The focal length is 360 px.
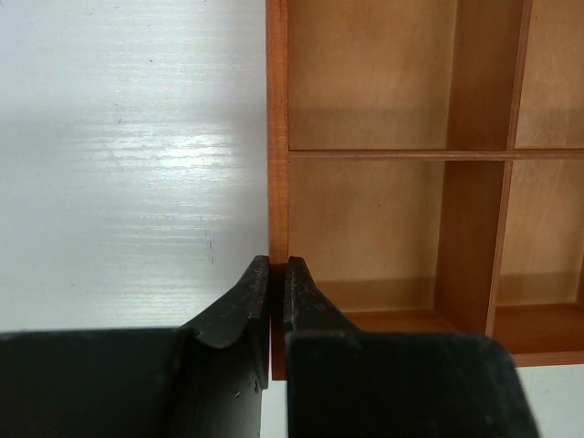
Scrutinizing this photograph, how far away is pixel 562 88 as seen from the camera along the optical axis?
0.529 ft

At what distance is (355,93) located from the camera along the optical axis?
6.30 inches

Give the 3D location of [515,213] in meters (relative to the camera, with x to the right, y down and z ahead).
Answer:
(0.109, -0.005, 0.175)

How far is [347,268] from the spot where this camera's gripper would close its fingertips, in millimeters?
43

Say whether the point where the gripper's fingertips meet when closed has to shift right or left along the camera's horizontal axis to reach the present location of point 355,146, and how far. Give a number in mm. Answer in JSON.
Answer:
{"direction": "right", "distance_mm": 34}

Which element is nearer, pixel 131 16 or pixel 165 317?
pixel 131 16

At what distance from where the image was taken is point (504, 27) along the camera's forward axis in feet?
0.44

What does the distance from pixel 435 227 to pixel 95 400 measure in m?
0.17

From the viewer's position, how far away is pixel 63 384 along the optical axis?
0.102 feet

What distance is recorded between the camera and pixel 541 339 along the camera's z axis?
16.2cm

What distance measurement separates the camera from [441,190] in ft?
0.57

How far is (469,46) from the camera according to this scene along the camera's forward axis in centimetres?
15.2

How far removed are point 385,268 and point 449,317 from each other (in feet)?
0.12

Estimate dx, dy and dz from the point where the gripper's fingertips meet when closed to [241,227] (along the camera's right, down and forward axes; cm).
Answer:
(-2.0, -1.4, 2.6)

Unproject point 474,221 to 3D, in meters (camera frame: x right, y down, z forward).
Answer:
(0.078, -0.001, 0.155)

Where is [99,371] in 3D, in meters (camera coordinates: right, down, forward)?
(-0.017, 0.013, 0.032)

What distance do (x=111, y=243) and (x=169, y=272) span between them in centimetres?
3.1

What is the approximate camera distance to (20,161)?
162 millimetres

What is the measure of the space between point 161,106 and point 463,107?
0.14 metres

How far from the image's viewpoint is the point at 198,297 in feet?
0.59

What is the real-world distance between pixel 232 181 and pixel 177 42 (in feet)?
0.21

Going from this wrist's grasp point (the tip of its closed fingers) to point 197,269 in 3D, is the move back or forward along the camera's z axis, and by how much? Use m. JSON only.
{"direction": "forward", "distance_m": 0.029}

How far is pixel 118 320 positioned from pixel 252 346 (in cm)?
13.5
